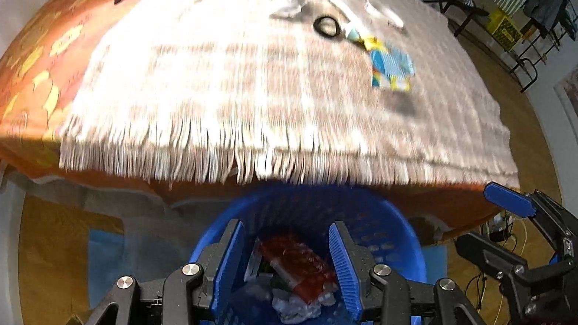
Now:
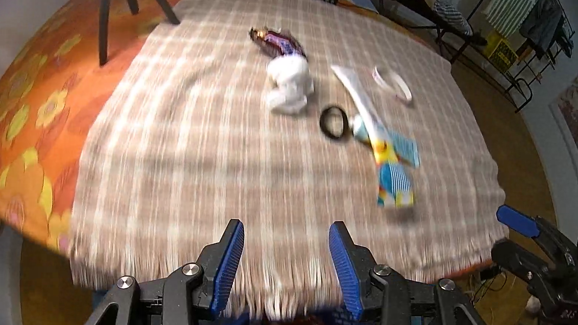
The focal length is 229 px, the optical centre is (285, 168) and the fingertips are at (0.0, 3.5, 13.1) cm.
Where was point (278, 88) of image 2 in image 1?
out of view
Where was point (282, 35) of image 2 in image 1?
out of view
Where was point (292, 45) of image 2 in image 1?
out of view
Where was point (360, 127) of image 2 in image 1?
[351, 30]
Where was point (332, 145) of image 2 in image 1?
[326, 41]
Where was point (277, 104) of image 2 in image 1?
[274, 11]
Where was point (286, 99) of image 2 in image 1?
[282, 7]
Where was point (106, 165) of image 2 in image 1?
[115, 57]
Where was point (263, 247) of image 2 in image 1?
[257, 108]
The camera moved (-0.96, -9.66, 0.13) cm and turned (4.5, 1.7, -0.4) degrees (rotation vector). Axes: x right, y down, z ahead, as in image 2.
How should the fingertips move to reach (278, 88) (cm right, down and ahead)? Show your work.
Match in image 1: out of view, so can't triangulate
Depth by eye: about 24.7 cm
Right of the camera: about -0.8 cm
Down from the camera: about -9.1 cm
Offset = (right, down, depth) - fingertips = (-0.8, -9.1, 24.7) - (0.0, 3.5, 13.1) = (-0.8, -12.6, 11.6) cm
Would the fingertips close on that exact spot? no
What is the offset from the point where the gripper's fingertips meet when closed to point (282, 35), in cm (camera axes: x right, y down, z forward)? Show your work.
Match in image 1: out of view, so can't triangulate
Depth by eye: about 26.4 cm
Right of the camera: about -0.4 cm
Down from the camera: about -17.5 cm
Offset = (right, down, depth) - fingertips = (-0.4, -17.5, 26.4) - (0.0, 3.5, 13.1) = (-0.4, -21.0, 13.3) cm
Would the fingertips close on that exact spot? no
